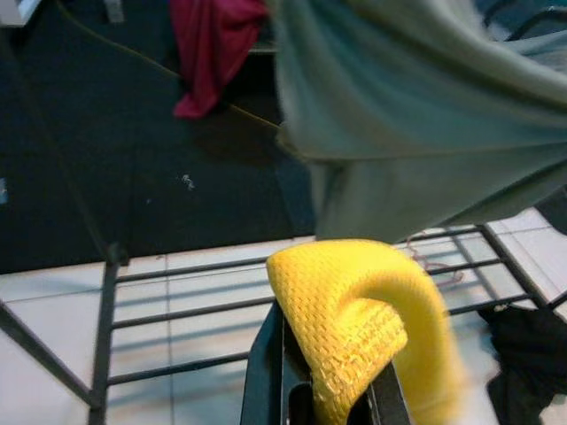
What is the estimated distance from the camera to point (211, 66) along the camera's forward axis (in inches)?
49.86

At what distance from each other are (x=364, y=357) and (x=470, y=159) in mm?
226

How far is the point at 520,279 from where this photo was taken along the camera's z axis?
914 millimetres

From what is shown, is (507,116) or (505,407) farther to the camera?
(505,407)

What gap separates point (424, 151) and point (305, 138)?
0.299ft

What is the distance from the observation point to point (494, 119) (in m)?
0.22

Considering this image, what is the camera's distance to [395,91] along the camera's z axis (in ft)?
0.79

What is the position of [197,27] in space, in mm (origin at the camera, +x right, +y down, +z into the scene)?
(-308, -636, 1223)

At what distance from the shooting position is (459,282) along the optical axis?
41.05 inches

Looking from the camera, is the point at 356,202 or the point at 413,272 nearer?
the point at 413,272

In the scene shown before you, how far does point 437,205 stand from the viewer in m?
0.28

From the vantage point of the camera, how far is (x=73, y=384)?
53.5 cm

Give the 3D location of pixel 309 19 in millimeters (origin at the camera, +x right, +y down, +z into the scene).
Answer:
(15, -131, 242)

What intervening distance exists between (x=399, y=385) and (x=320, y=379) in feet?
0.05

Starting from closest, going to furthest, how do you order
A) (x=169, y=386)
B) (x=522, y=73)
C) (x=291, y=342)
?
(x=291, y=342), (x=522, y=73), (x=169, y=386)

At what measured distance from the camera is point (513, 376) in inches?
33.06

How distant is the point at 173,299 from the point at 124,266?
6.45 inches

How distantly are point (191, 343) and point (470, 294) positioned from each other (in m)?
0.77

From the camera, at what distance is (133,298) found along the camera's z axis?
873 mm

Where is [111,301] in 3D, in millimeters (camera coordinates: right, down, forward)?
(-368, 186, 748)

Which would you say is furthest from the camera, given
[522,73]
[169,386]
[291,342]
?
[169,386]

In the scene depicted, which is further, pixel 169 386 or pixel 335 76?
pixel 169 386

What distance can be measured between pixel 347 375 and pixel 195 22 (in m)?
1.38
